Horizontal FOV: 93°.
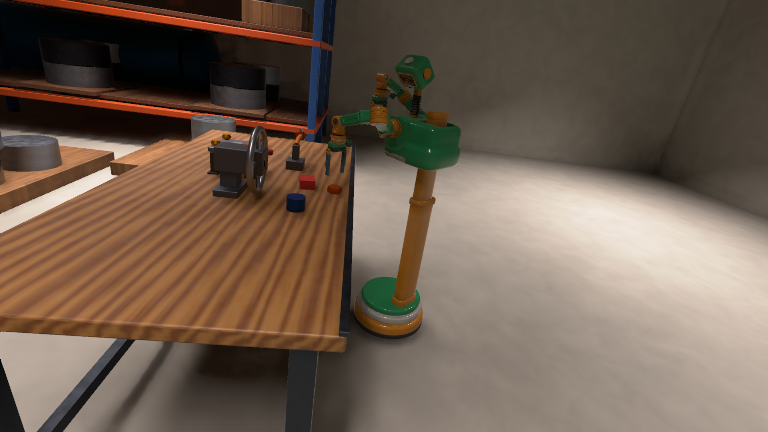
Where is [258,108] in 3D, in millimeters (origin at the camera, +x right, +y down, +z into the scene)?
(-1689, -1447, 4937)

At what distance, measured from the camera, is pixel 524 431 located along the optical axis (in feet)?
5.488

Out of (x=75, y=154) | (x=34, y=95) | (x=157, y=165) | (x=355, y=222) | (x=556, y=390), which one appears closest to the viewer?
(x=157, y=165)

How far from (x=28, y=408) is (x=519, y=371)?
222.6 centimetres

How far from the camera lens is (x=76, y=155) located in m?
3.742

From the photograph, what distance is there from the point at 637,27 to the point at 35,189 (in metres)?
9.492

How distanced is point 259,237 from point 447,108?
690.1 centimetres

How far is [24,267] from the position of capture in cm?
92.0

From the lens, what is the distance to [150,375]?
5.463 ft

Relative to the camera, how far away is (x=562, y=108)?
7.670m

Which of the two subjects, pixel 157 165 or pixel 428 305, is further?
pixel 428 305

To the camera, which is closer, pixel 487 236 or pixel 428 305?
pixel 428 305

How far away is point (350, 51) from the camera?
6.982m

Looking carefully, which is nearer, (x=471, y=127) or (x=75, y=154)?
(x=75, y=154)

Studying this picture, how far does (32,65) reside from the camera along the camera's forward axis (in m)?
5.511

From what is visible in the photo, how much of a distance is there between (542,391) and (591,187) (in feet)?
17.416

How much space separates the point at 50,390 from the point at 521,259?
319.2 cm

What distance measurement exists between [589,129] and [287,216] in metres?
8.261

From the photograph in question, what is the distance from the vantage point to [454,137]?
1751 mm

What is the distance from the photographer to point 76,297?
84.9 centimetres

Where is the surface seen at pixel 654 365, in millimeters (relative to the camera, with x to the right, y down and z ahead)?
(1640, 906, 2223)

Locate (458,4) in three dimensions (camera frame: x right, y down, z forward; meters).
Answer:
(1.379, -3.915, 6.789)

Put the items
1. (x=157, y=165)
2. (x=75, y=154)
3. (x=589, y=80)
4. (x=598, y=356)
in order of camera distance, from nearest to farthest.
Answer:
1. (x=157, y=165)
2. (x=598, y=356)
3. (x=75, y=154)
4. (x=589, y=80)
